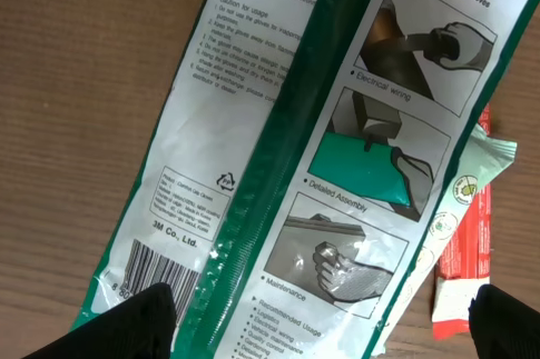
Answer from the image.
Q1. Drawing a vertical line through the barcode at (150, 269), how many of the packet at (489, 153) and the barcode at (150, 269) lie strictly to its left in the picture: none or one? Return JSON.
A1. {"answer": "none"}

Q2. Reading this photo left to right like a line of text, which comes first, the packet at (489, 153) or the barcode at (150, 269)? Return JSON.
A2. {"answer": "the barcode"}

